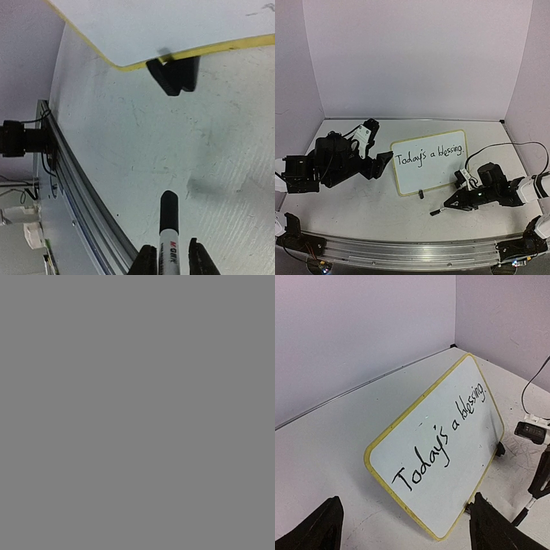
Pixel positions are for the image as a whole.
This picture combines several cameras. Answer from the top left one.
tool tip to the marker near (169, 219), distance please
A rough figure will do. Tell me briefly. 3 cm, roughly.
